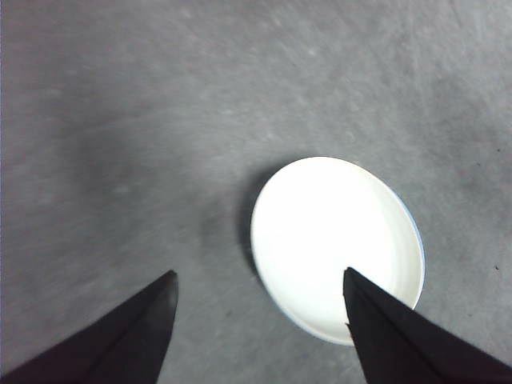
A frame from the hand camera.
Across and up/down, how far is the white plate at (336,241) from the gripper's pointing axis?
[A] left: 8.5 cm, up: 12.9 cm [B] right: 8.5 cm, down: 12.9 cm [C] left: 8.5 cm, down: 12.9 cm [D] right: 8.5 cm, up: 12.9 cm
B
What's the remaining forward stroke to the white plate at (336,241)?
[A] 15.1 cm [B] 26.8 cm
B
